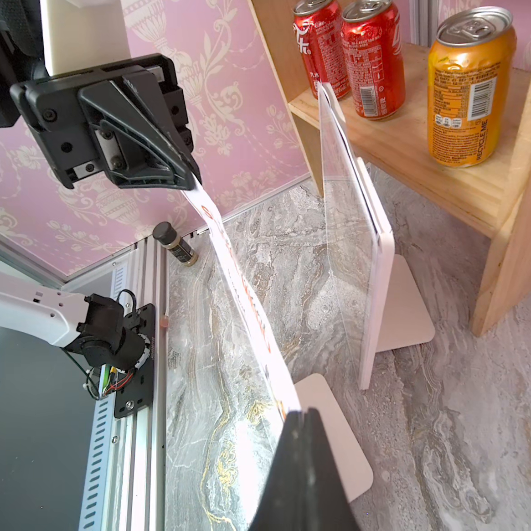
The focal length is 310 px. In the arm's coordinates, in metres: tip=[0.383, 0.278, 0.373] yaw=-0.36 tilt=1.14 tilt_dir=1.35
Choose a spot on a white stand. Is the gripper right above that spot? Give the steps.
White stand: pixel (314, 393)
Going straight down, the gripper lands at: (382, 489)
Gap right in the image ≈ -0.081 m
Gap up in the image ≈ 0.107 m
Image right, in the arm's axes = (cos(yaw), sin(yaw)) = (cos(-0.36), sin(-0.36)) = (0.936, -0.352)
Image up, in the arm's axes = (-sin(yaw), cos(yaw)) = (0.352, 0.936)
Move = gap right × image right + gap up × image up = -0.081 × (0.936, -0.352) + 0.107 × (0.352, 0.936) = (-0.038, 0.129) m
Target = tip + move = (0.383, 0.278) + (-0.038, 0.129) = (0.345, 0.407) m
Distance to move = √((-0.038)² + 0.129²) = 0.134 m
Lined up (within 0.02 m)? 0.134 ≥ 0.02, so no
